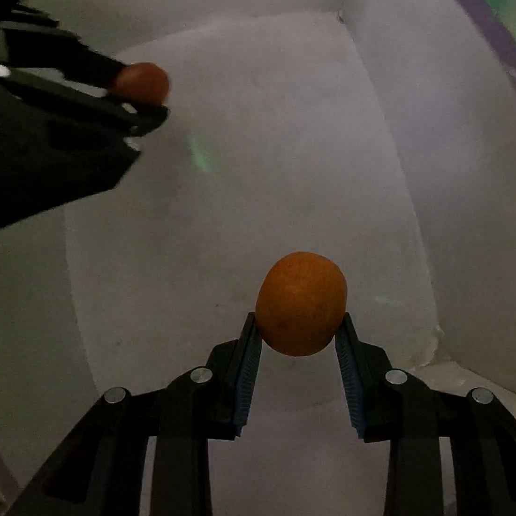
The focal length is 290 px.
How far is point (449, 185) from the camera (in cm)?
13.3
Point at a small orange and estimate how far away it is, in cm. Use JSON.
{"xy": [299, 308], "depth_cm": 10.2}
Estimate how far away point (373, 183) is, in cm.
17.5
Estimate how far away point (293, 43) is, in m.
0.176
